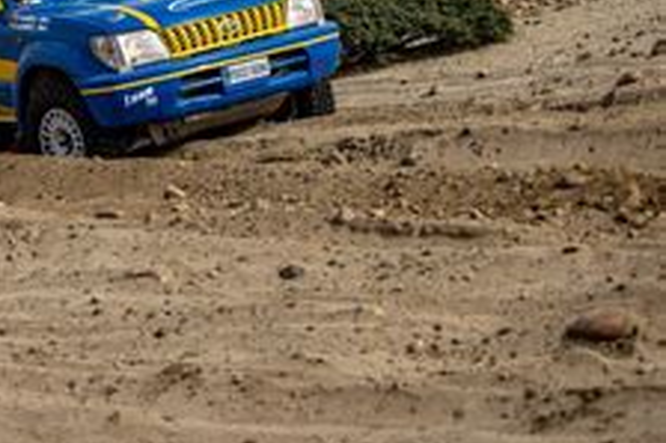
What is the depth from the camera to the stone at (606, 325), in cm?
1714.1
